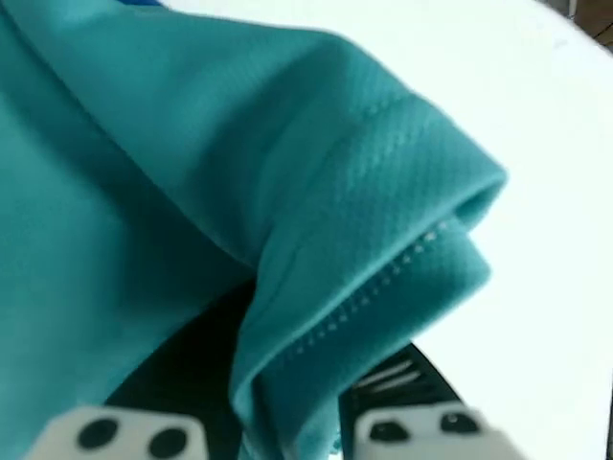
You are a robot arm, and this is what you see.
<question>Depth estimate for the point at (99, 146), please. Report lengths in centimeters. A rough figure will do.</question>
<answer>14</answer>
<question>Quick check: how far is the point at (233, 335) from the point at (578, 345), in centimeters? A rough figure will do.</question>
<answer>27</answer>
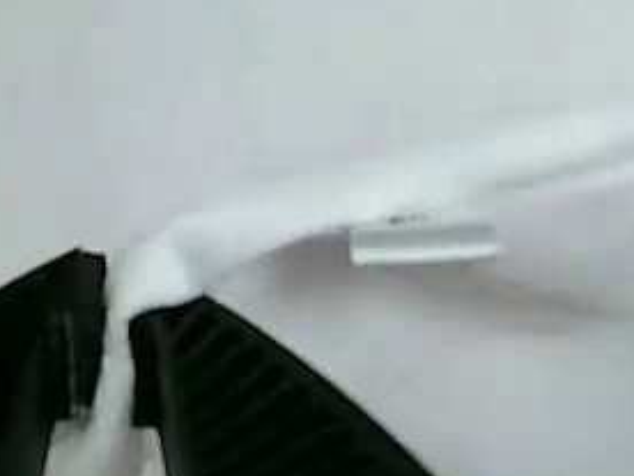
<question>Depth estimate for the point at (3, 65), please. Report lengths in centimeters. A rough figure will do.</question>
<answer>51</answer>
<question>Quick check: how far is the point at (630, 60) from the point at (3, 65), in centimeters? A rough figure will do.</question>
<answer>29</answer>
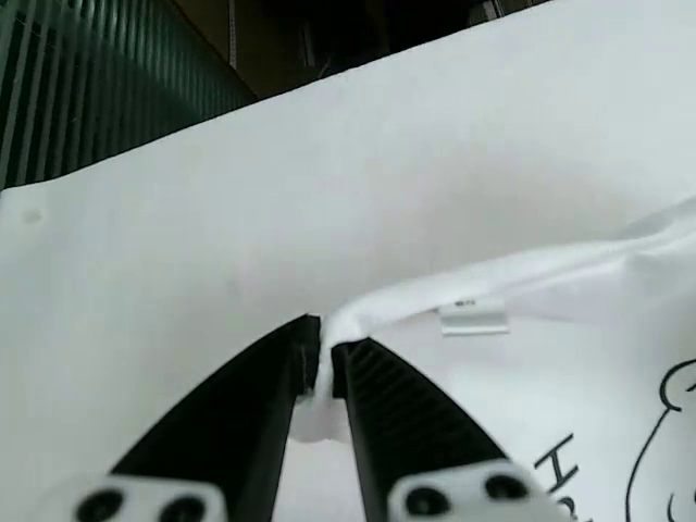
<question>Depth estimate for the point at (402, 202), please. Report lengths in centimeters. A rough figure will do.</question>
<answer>36</answer>
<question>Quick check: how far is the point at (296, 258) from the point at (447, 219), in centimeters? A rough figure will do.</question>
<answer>12</answer>
